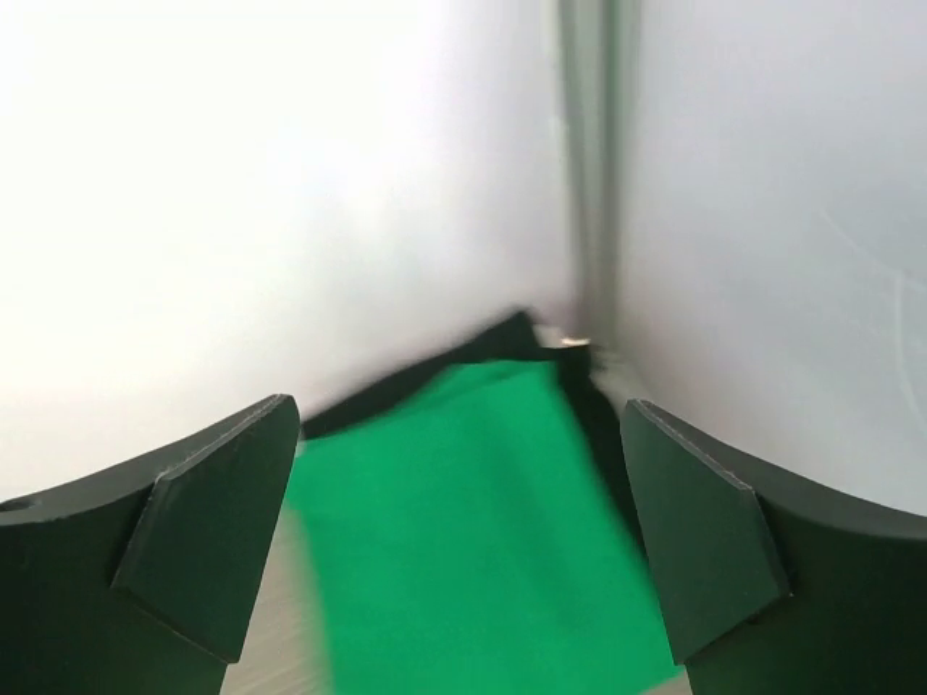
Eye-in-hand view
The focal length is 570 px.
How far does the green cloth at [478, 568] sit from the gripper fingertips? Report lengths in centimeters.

Distance is 22.7 cm.

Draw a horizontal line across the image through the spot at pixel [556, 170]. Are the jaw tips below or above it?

The jaw tips appear below the spot at pixel [556, 170] in the image.

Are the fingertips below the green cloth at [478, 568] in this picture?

No.

